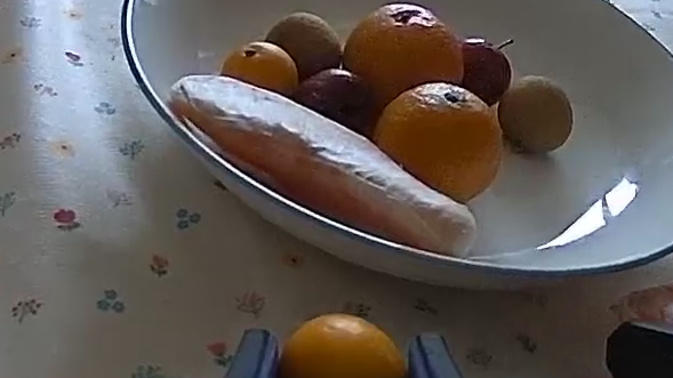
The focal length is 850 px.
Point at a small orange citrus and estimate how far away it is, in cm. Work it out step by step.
Position in the image: (442, 134)
Edges: (393, 102), (498, 171)
Span in the image = √((498 - 393)² + (171 - 102)²) = 126 px
Actual span ≈ 3.9 cm
Depth = focal length × actual span / span in the image = 850 × 3.9 / 126 = 26.3 cm
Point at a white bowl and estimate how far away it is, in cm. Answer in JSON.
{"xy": [639, 175], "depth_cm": 28.4}
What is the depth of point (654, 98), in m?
0.307
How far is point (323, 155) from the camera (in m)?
0.219
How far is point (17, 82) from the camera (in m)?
0.265
